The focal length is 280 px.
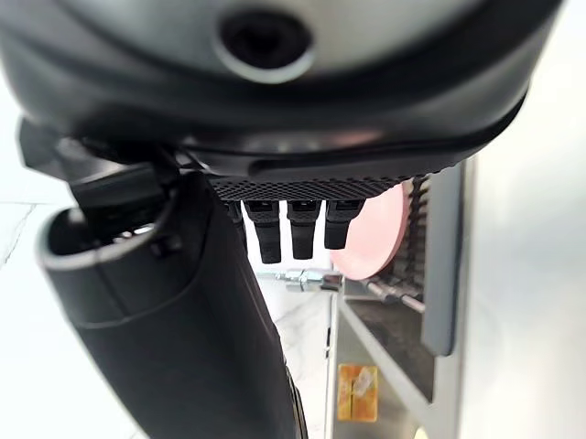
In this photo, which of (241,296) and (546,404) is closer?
(241,296)

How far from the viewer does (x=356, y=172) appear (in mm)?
69

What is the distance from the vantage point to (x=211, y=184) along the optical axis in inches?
2.75

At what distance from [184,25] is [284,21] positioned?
1.4 cm

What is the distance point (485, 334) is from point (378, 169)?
0.160 metres

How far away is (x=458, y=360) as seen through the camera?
19.9 centimetres

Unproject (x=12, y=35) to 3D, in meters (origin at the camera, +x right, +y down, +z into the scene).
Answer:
(-0.040, -0.028, 0.038)

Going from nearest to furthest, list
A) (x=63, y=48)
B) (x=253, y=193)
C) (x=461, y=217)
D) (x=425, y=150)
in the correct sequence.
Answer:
1. (x=63, y=48)
2. (x=425, y=150)
3. (x=253, y=193)
4. (x=461, y=217)

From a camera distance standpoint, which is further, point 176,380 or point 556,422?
point 556,422

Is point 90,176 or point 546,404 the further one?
point 546,404

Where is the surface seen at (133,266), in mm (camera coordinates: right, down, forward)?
(-27, 6, 47)

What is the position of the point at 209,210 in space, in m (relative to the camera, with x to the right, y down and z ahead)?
(-0.018, -0.004, 0.060)

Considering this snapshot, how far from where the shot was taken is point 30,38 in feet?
0.126

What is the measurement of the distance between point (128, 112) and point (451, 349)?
23.9cm

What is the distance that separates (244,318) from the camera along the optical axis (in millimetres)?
65

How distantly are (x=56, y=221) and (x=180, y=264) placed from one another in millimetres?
24

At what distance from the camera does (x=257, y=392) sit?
0.227 feet

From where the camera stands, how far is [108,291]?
0.047 m

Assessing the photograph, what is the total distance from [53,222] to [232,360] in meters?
0.044

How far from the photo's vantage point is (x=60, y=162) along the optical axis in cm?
5.2

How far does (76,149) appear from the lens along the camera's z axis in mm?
52

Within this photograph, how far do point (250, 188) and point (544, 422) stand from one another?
16.5cm

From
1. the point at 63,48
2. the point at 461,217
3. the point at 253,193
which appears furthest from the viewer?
the point at 461,217
